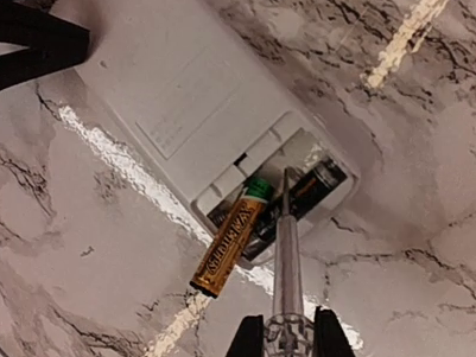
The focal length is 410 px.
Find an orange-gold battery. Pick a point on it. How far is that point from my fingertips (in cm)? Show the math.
Where the fingertips would meet: pixel (287, 328), depth ≈ 9.4 cm
Orange-gold battery: pixel (233, 236), depth ≈ 12.7 cm
Ahead = object depth − fingertip depth = 12.7 − 9.4 = 3.3 cm
Right of the fingertips ≈ -1.7 cm
Down from the fingertips ≈ -1.5 cm
Total distance = √(ahead² + right² + down²) = √(3.3² + (-1.7)² + (-1.5)²) = 4.0 cm
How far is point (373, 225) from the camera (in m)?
0.141
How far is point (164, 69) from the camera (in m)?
0.134
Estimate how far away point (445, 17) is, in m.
0.134
